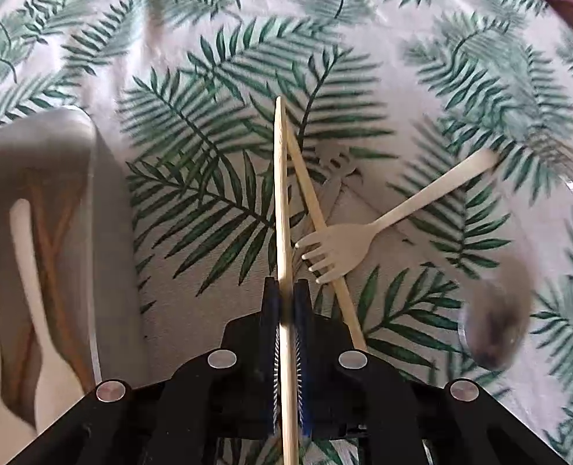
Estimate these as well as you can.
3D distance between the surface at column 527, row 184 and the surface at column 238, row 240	19 centimeters
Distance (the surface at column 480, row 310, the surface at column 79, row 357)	20 centimeters
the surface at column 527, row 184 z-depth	20 centimeters
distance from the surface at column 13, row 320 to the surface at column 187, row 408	15 centimeters
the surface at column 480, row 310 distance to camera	16 centimeters
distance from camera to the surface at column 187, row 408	7 centimeters
